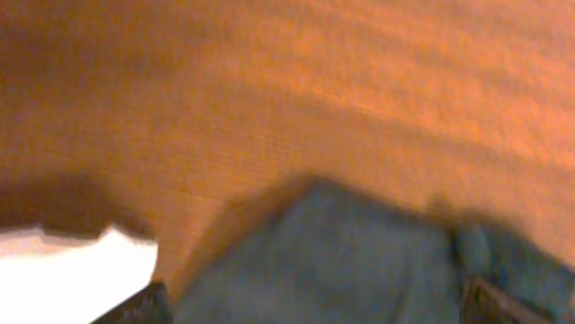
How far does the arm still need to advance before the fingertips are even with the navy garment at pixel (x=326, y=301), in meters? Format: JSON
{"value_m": 0.09}

